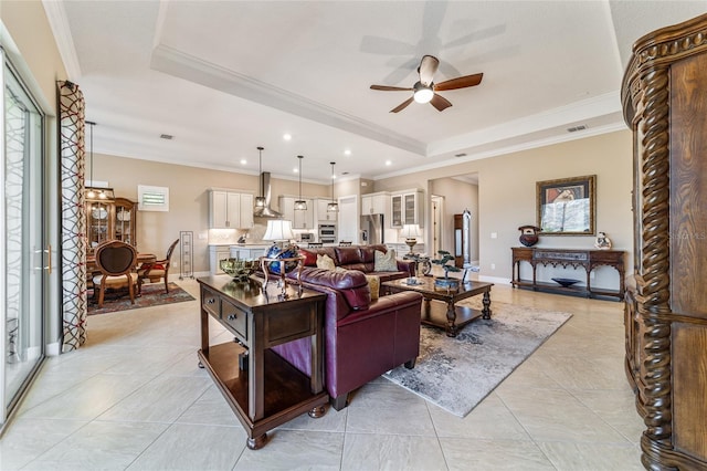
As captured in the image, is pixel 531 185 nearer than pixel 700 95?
No

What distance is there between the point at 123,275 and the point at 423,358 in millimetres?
4587

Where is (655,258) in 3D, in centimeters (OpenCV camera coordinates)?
(144, 11, 138)

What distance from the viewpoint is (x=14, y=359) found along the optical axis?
219 centimetres

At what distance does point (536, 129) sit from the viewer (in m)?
5.07

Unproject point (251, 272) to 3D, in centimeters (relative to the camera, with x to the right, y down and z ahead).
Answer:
(-79, 29, 224)

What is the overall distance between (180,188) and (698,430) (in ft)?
27.6

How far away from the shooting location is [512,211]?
20.2ft

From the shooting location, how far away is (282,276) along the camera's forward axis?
1886 mm

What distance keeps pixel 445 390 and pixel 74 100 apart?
411 centimetres

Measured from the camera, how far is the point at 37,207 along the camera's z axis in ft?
8.02

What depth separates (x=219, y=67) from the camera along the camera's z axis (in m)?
3.47

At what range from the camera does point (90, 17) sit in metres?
2.37

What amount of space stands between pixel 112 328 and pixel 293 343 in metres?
2.69

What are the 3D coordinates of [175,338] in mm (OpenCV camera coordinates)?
(-1892, 1095, 3074)

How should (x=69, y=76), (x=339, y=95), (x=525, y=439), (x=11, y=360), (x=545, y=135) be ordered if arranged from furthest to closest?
(x=545, y=135)
(x=339, y=95)
(x=69, y=76)
(x=11, y=360)
(x=525, y=439)

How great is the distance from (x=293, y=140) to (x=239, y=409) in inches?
191

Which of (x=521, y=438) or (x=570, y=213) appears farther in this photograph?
(x=570, y=213)

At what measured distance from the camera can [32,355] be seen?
2389mm

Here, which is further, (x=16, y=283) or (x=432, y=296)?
(x=432, y=296)

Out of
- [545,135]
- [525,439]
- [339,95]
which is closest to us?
[525,439]

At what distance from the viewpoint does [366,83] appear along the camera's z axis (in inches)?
153

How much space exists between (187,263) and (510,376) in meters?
7.26
